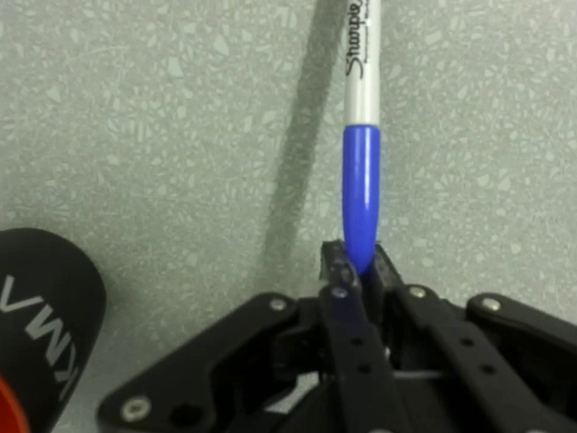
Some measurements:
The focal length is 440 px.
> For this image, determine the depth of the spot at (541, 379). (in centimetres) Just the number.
11.1
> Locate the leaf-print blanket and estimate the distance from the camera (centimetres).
Not visible
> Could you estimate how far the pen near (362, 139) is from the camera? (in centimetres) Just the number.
15.3
